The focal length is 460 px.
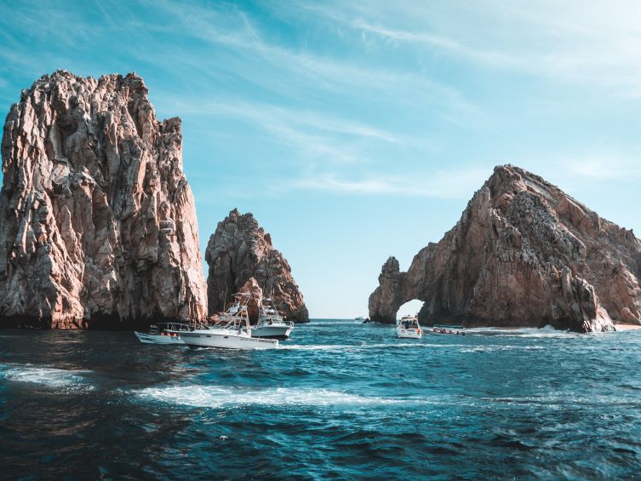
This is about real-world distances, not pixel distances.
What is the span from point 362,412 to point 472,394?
6820 mm

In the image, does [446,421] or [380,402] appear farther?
[380,402]

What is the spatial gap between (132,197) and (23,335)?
29.3 m

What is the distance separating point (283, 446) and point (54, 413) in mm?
8789

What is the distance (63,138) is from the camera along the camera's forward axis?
7039cm

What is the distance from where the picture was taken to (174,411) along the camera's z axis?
56.4 ft

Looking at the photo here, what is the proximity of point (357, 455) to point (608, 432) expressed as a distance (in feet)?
28.5

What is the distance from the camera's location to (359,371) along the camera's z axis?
101 feet

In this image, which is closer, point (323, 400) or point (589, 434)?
point (589, 434)

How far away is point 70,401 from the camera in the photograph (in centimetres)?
1802

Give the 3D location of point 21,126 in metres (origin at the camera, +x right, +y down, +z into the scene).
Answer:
(-42.61, -16.25, 64.50)

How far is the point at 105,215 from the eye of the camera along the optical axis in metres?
69.4

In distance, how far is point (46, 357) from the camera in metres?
30.6

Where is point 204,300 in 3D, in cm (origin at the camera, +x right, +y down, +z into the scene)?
(-1932, 995, 7625)

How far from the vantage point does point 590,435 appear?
48.8ft

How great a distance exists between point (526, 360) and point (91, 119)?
230ft

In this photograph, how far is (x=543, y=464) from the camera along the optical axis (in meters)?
12.1

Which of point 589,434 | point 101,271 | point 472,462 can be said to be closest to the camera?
point 472,462

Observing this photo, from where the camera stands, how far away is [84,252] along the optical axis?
6653 cm

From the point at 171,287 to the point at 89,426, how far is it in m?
58.5

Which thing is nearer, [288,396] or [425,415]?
[425,415]

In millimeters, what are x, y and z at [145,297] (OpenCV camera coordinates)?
(-27570, 9024, 71966)

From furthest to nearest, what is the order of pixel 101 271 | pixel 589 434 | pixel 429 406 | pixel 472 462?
1. pixel 101 271
2. pixel 429 406
3. pixel 589 434
4. pixel 472 462
